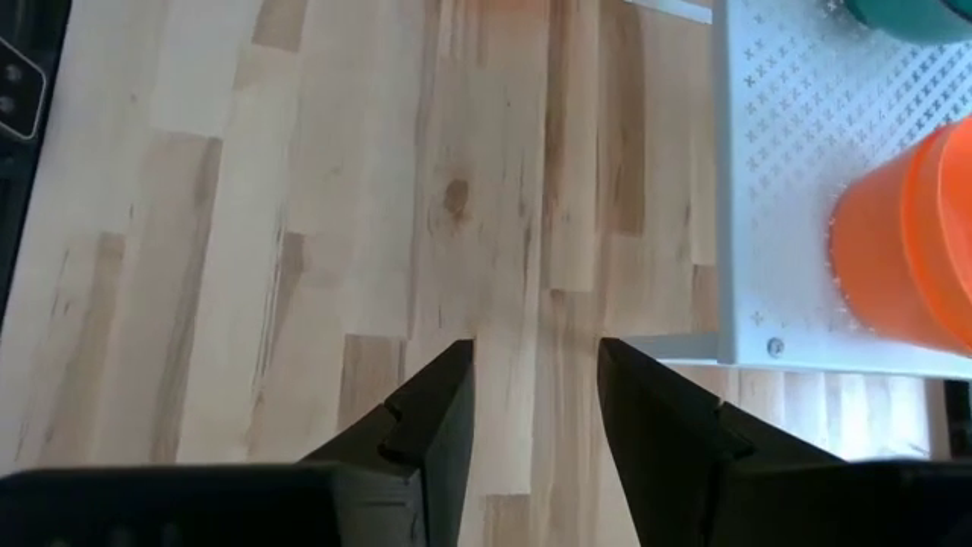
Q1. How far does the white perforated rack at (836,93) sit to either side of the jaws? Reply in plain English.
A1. 18.8 cm right to line up with the white perforated rack at (836,93).

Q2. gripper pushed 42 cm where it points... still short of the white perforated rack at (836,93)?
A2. no

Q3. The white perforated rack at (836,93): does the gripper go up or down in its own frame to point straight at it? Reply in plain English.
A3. In the gripper frame, the vertical direction toward the white perforated rack at (836,93) is up.

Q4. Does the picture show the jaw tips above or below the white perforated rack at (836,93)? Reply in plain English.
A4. The jaw tips appear below the white perforated rack at (836,93) in the picture.

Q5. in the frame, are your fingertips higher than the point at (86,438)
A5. Yes.

